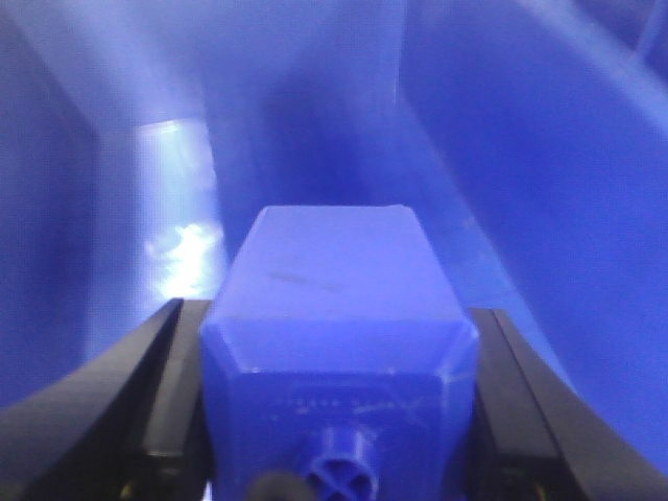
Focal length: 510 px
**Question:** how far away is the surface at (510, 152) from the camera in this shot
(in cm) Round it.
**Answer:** 33

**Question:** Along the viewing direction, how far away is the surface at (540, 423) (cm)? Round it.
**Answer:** 8

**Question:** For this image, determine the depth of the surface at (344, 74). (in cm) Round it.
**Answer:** 47

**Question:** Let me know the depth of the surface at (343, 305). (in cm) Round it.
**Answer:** 8

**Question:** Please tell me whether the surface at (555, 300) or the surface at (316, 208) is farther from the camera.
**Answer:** surface at (555, 300)

